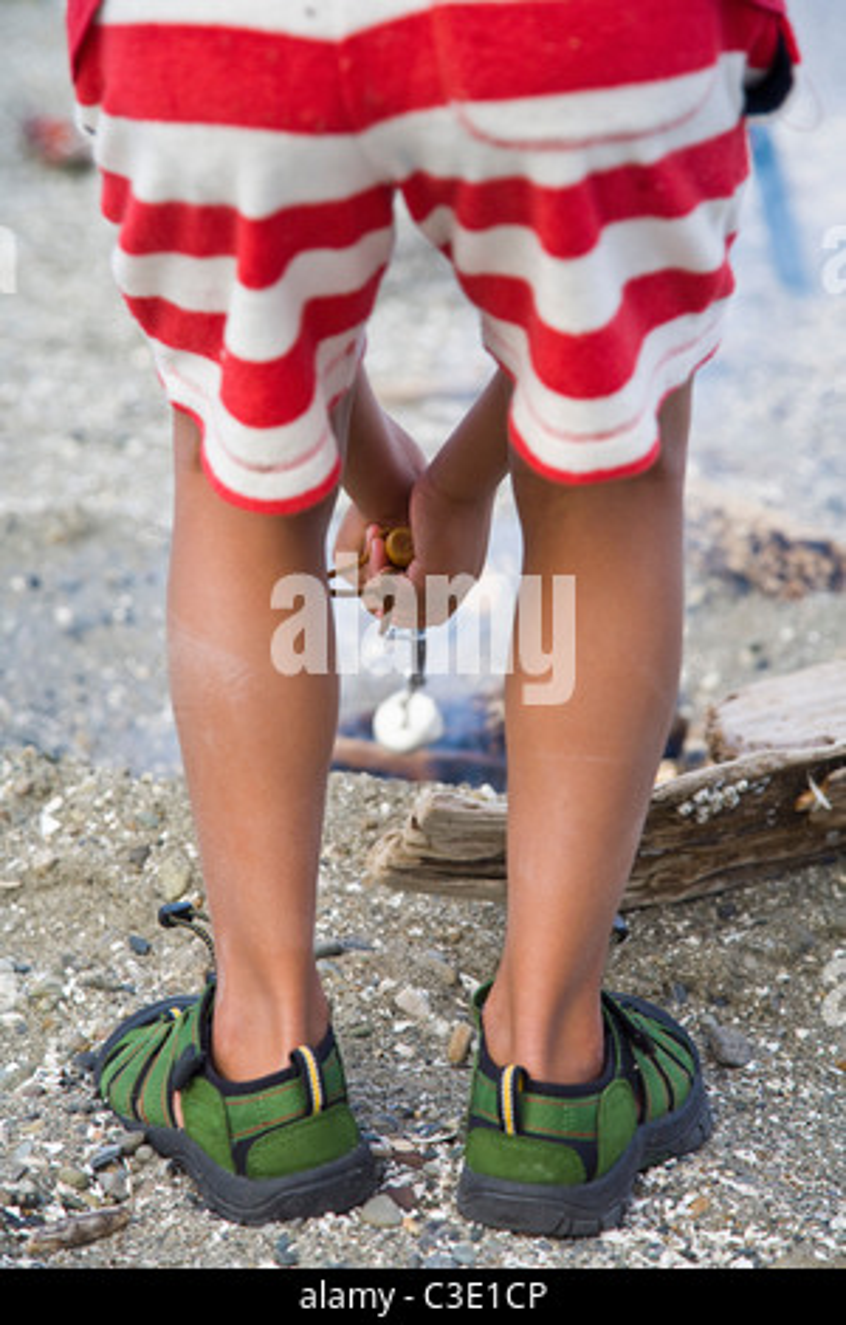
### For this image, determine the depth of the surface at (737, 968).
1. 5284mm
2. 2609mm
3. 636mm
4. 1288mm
4

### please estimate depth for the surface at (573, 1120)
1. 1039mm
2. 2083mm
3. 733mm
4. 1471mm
1

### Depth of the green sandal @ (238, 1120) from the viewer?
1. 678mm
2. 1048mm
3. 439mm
2

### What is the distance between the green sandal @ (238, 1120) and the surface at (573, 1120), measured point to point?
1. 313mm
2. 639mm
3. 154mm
3

